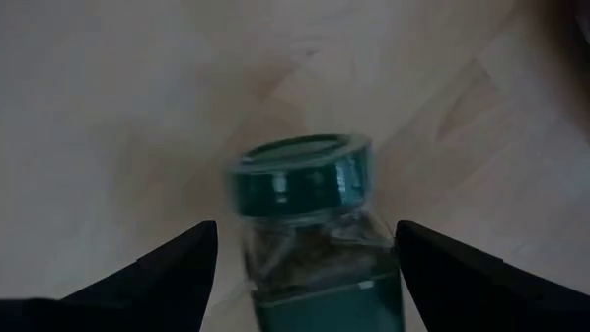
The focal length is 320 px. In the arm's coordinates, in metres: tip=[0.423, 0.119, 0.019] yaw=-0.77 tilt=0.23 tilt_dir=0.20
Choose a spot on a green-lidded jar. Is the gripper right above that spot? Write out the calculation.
Green-lidded jar: at (303, 213)
Going straight down, the gripper lands at: (308, 234)
Error right in the image ≈ -0.007 m
Error up in the image ≈ 0.014 m
Image right, in the arm's axes = (cos(yaw), sin(yaw)) = (cos(-0.77), sin(-0.77)) = (0.718, -0.696)
Image up, in the arm's axes = (-sin(yaw), cos(yaw)) = (0.696, 0.718)
Move = error right * image right + error up * image up = -0.007 * (0.718, -0.696) + 0.014 * (0.696, 0.718) = (0.005, 0.015) m
Target = tip + move = (0.423, 0.119) + (0.005, 0.015) = (0.428, 0.134) m
Distance to move = sqrt(0.005^2 + 0.015^2) = 0.016 m
Lined up (within 0.02 m)? 0.016 < 0.02, so yes
